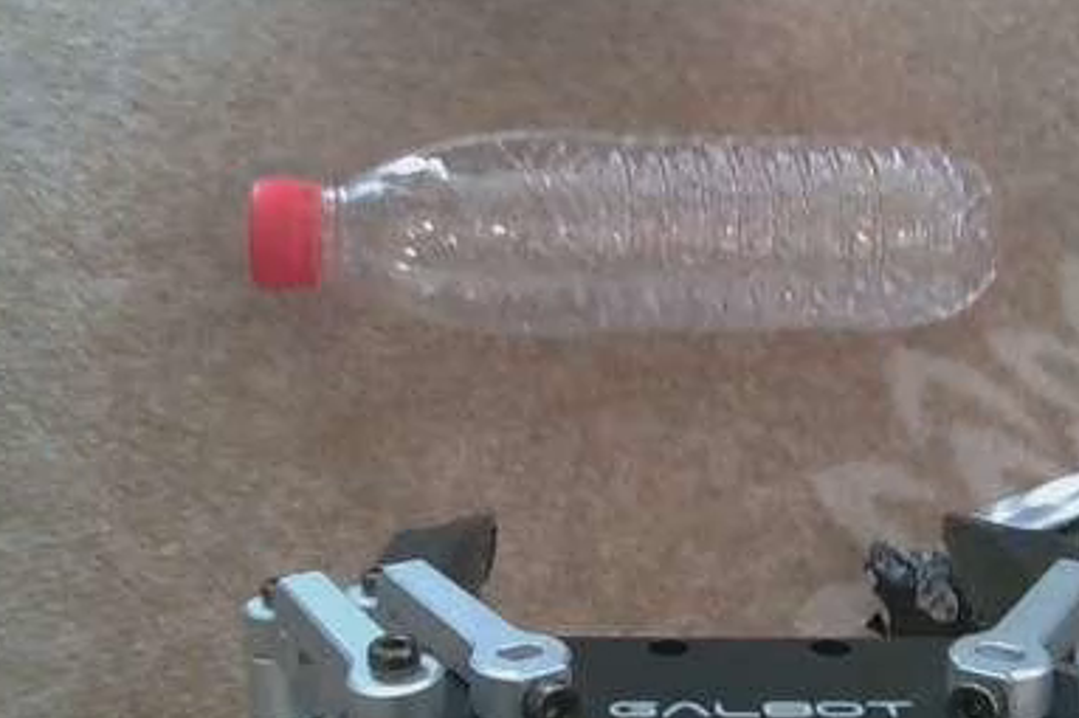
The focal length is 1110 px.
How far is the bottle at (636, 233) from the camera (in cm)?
33.4
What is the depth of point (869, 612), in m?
0.313
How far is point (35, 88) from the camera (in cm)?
37.8
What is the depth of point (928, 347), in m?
0.385
